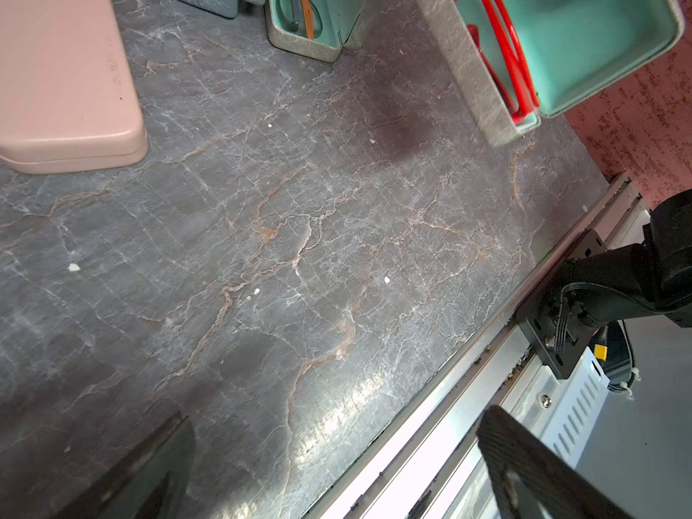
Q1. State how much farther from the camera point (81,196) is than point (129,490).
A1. 9.7 centimetres

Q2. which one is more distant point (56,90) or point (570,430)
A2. point (570,430)

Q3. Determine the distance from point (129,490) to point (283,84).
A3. 26.5 centimetres

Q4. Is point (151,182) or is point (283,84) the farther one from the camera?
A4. point (283,84)

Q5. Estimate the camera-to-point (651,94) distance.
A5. 44.4 centimetres

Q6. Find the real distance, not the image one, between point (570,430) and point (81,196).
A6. 40.8 centimetres

